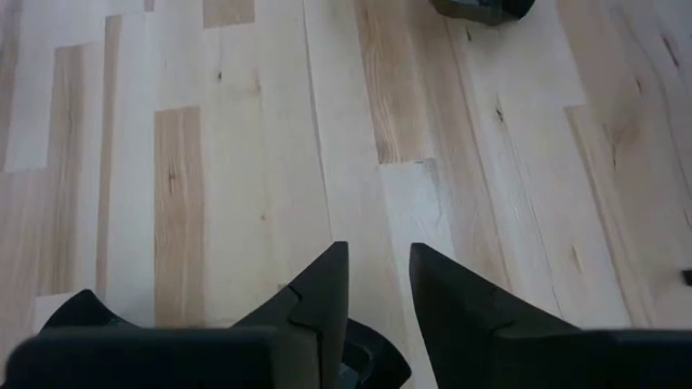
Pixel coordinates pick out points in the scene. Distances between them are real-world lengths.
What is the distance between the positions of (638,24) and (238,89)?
35.1cm

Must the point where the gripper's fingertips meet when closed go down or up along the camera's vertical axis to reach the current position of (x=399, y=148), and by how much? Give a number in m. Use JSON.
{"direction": "up", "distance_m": 0.055}

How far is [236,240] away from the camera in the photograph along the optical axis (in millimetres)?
260

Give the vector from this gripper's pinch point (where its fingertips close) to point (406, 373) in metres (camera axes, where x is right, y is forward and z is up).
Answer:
(0.027, 0.100, -0.088)

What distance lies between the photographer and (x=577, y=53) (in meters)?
0.298

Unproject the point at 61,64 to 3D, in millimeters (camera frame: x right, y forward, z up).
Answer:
(-241, 298, 112)

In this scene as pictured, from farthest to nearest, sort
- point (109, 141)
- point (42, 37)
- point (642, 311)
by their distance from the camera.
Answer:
1. point (42, 37)
2. point (109, 141)
3. point (642, 311)

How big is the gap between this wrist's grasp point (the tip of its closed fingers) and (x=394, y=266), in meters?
0.152

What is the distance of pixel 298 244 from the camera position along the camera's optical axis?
0.259 meters

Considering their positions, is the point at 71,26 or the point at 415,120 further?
the point at 71,26

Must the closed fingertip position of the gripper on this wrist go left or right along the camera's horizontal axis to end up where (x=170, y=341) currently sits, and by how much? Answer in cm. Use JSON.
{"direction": "left", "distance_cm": 2.8}

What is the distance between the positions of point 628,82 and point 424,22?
178 mm

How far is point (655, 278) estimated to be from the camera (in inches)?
9.92

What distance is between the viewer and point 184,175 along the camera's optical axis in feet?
0.894

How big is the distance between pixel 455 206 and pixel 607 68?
0.599 ft

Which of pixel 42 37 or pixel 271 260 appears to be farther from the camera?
pixel 42 37

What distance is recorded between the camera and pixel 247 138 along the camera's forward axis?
0.280 m

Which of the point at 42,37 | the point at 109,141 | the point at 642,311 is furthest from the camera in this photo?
the point at 42,37

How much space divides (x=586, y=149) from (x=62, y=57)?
0.443 meters

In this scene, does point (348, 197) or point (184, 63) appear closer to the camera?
point (348, 197)

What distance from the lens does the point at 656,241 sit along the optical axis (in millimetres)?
259

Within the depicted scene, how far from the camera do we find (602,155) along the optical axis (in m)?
0.276

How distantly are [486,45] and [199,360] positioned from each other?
1.088 feet

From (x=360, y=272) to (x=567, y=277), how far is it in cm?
15.0

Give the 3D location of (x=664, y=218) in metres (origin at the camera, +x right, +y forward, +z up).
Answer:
(0.242, 0.263, -0.018)

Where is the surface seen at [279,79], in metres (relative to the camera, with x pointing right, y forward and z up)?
(-0.054, 0.293, 0.096)

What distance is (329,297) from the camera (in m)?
0.070
